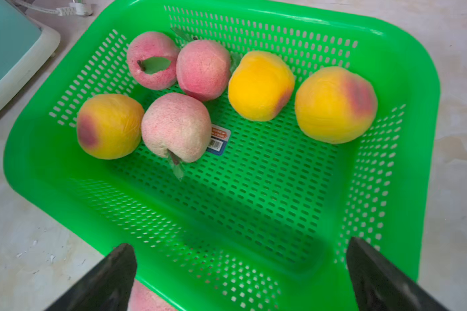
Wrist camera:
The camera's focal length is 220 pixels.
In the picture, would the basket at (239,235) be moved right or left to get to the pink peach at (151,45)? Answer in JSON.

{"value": "left"}

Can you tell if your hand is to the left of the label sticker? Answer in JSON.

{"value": false}

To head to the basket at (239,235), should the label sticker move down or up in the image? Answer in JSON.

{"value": "down"}

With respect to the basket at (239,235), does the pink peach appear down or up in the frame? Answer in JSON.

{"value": "up"}

